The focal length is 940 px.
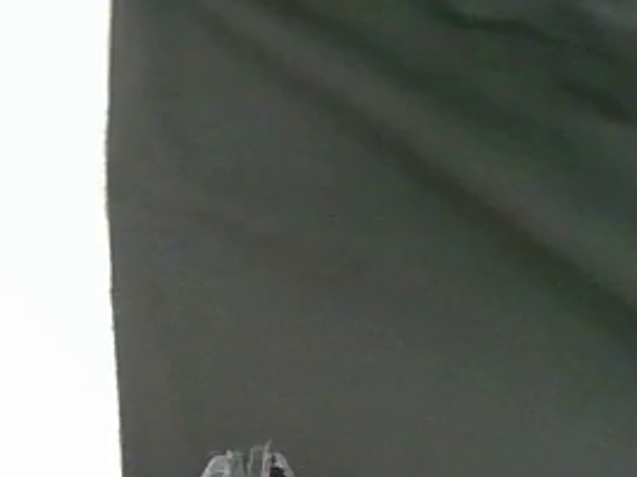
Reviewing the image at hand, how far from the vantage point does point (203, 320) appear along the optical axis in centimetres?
27.3

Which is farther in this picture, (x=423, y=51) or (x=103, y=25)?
(x=103, y=25)

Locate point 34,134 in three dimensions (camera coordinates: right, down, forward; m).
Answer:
(-0.084, -0.030, 0.278)

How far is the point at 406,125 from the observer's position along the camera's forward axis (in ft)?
0.764

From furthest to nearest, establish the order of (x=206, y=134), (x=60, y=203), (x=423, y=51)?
(x=60, y=203) → (x=206, y=134) → (x=423, y=51)

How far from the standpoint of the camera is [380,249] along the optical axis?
0.245 m

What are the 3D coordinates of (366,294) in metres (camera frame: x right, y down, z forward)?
(0.012, 0.015, 0.251)

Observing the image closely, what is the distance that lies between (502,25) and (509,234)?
48 millimetres

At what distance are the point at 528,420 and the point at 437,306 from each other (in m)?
0.038

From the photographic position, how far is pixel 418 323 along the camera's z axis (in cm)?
24.7

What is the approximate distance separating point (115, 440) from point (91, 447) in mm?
11

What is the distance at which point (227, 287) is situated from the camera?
267 millimetres

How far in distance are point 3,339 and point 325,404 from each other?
0.381 ft

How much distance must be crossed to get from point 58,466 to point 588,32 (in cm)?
21.7

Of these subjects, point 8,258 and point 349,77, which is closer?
point 349,77

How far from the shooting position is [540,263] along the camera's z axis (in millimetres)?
229

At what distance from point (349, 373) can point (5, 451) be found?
0.140 m

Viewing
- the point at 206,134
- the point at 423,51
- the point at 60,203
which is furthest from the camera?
the point at 60,203

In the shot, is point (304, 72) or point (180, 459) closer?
point (304, 72)

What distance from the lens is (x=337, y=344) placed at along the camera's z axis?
25.8 cm

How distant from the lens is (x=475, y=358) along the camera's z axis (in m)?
0.243

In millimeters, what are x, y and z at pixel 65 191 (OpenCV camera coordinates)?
(-76, -14, 280)

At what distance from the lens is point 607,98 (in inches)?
8.39
